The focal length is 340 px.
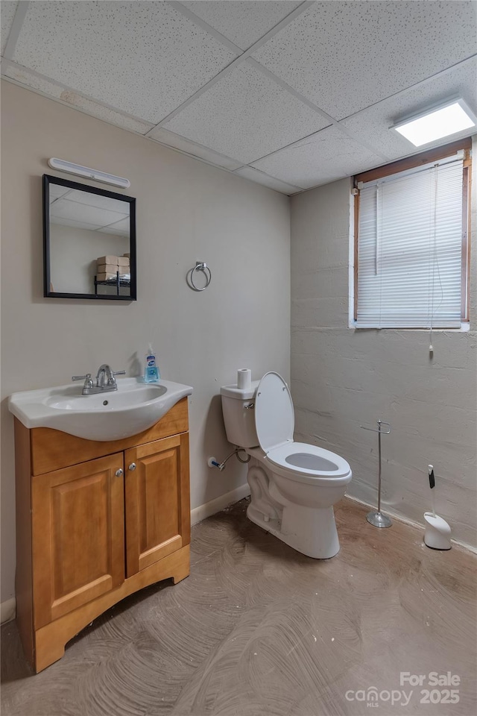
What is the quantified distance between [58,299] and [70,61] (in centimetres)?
91

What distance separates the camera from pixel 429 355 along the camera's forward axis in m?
2.02

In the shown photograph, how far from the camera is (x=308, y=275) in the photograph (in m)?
2.62

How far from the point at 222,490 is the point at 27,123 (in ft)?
7.37

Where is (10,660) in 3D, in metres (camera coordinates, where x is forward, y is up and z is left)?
(1.29, -1.15, 0.87)

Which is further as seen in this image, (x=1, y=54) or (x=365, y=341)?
(x=365, y=341)

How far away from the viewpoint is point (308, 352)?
264 cm

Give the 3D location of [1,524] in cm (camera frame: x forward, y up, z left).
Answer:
(143, -70, 100)

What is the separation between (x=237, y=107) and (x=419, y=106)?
0.85 meters

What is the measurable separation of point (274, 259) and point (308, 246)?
280 mm

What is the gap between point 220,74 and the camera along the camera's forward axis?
134 centimetres

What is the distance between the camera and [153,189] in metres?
1.86

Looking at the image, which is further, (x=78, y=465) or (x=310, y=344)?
(x=310, y=344)

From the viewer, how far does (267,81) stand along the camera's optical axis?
1385 millimetres

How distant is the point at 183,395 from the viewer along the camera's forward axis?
1609 millimetres

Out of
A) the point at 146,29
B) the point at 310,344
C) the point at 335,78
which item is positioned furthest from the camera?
the point at 310,344

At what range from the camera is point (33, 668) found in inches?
48.9

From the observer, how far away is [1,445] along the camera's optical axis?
4.62 ft

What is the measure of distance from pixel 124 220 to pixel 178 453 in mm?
1212

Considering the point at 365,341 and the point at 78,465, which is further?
the point at 365,341

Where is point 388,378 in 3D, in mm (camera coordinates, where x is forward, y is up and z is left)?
(2203, -134, -979)

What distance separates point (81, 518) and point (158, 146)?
189cm

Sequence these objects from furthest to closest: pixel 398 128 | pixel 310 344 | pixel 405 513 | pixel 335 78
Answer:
pixel 310 344, pixel 405 513, pixel 398 128, pixel 335 78
